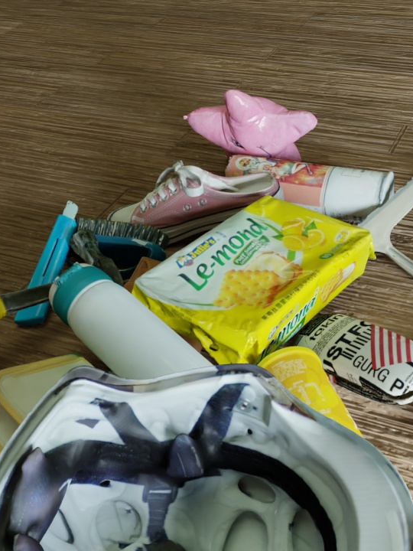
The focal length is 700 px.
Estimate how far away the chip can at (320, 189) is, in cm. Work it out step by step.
Edges: (224, 174), (392, 193)
Real size across the view ~ 22.2 cm
Apparent size = sqrt((392 - 224)**2 + (193 - 174)**2) = 169 px
Depth = focal length * real size / apparent size = 700 * 22.2 / 169 = 92.0 cm
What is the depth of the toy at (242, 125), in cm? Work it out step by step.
Edges: (183, 116), (298, 151)
Real size across the view ~ 16.8 cm
Apparent size = sqrt((298 - 183)**2 + (151 - 116)**2) = 120 px
Depth = focal length * real size / apparent size = 700 * 16.8 / 120 = 98.0 cm
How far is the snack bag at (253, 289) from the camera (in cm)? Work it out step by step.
Edges: (182, 336), (352, 225)
Real size across the view ~ 21.3 cm
Apparent size = sqrt((352 - 182)**2 + (336 - 225)**2) = 203 px
Depth = focal length * real size / apparent size = 700 * 21.3 / 203 = 73.4 cm
